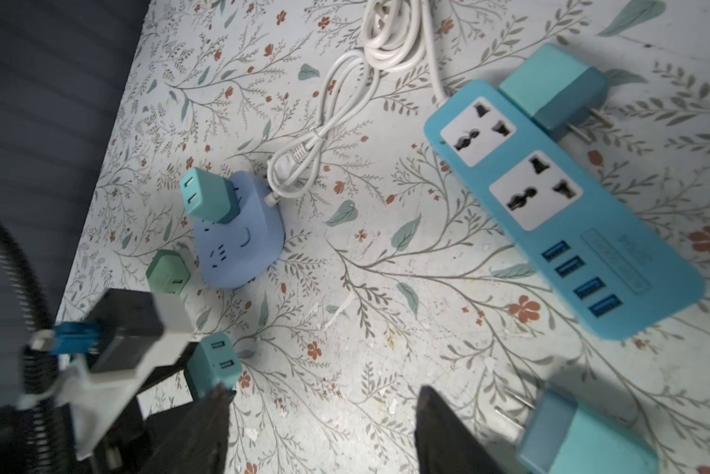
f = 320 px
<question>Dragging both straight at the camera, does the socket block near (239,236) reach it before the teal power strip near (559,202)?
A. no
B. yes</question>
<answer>A. no</answer>
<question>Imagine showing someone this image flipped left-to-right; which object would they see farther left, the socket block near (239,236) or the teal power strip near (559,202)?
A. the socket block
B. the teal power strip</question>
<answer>B. the teal power strip</answer>
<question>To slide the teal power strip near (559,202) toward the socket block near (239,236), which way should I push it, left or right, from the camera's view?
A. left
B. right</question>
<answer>A. left</answer>
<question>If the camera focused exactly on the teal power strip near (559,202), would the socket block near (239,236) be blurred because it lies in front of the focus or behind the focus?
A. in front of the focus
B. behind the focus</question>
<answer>B. behind the focus</answer>
